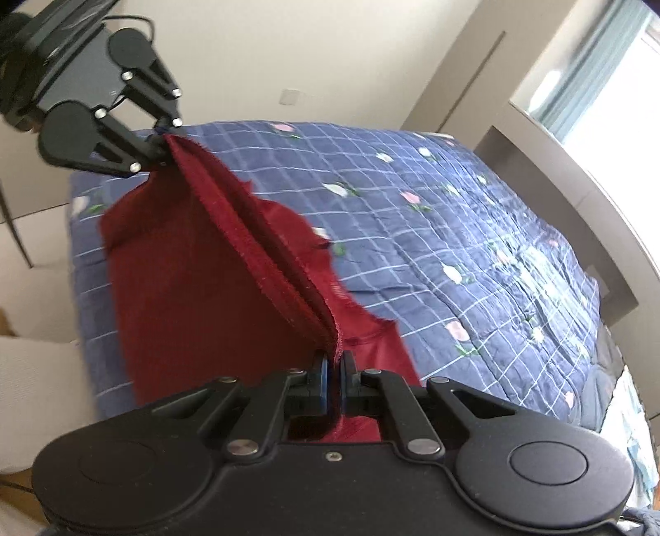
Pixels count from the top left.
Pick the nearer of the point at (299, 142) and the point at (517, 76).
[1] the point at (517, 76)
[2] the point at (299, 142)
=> 2
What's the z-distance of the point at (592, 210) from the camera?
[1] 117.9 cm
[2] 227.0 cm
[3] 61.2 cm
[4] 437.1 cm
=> 1
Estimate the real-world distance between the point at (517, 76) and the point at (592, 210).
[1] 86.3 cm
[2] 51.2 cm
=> 1
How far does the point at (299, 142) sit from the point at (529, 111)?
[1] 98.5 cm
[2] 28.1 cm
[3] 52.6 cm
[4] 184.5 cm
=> 4
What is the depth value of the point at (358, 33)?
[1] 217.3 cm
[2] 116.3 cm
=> 2
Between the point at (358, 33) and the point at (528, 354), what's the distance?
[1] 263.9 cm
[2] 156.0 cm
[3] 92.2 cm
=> 2
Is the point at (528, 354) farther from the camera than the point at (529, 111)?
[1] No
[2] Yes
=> 1
